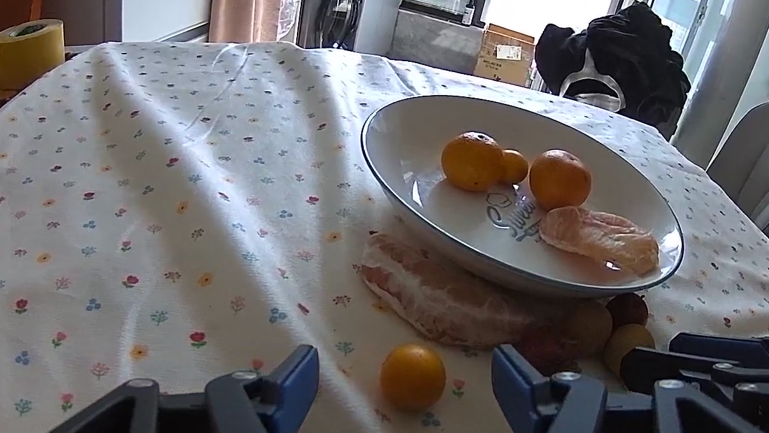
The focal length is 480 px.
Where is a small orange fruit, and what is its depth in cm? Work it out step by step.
Position in the image: (471, 160)
Edge pixels: (441, 161), (502, 161)
Span in pixels = 502 - 441 = 61 px
Physical span ~ 3.8 cm
Depth = focal length * physical span / span in pixels = 480 * 3.8 / 61 = 29.9 cm
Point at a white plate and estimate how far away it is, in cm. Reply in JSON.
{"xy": [488, 232], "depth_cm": 27.3}
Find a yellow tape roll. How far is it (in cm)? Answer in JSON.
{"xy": [25, 50], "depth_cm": 30.7}
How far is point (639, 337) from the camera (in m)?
0.21
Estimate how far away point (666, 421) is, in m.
0.07
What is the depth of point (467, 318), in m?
0.20
